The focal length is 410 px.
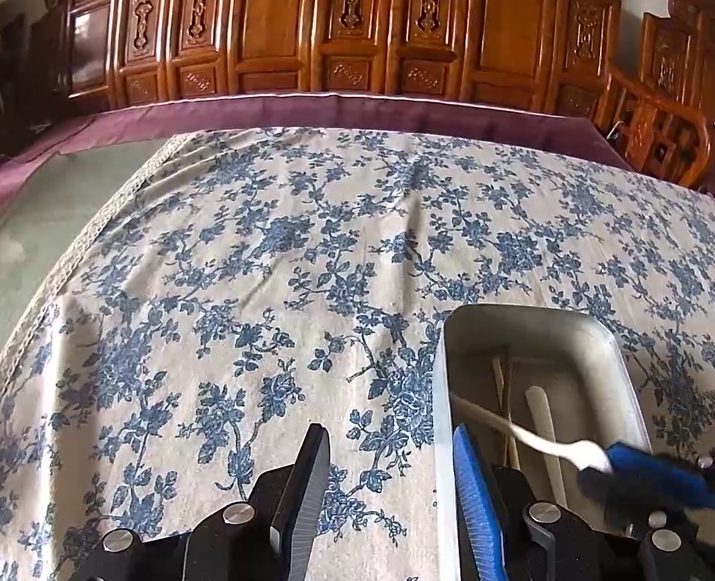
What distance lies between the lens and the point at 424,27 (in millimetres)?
1028

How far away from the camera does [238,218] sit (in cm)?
42.5

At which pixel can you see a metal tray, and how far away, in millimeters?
(619, 362), 226 millimeters

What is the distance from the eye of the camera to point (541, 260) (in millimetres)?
383

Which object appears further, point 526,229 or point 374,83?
point 374,83

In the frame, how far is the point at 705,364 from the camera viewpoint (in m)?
0.287

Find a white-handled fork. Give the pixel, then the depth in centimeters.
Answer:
[518, 430], 23.1 centimeters

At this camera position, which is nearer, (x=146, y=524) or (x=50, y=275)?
(x=146, y=524)

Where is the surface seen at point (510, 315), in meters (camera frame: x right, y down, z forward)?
(0.101, 0.015, 0.262)

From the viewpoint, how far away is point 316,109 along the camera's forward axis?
99.9 cm

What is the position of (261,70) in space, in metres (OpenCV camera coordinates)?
(-0.306, -0.684, 1.130)

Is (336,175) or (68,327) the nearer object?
(68,327)

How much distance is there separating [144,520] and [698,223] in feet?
2.533

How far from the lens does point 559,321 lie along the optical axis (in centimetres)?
25.8

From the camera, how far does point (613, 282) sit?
36.5cm

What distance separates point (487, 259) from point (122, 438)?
0.346 meters

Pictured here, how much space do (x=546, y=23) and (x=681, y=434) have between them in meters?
1.218

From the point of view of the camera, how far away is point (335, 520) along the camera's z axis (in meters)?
0.208

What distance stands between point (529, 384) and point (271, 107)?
3.303 feet
